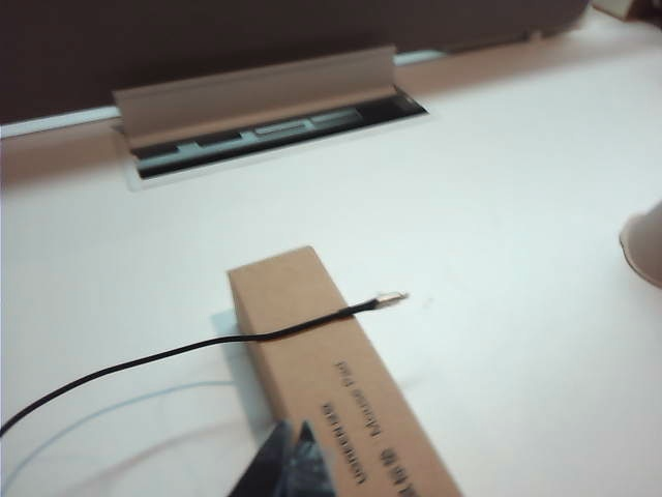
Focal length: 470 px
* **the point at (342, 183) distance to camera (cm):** 52.6
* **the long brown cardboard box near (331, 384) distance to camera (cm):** 27.8
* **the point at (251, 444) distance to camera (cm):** 31.6
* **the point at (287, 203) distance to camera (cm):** 49.7
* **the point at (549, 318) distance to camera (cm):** 40.8
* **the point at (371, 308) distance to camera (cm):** 31.5
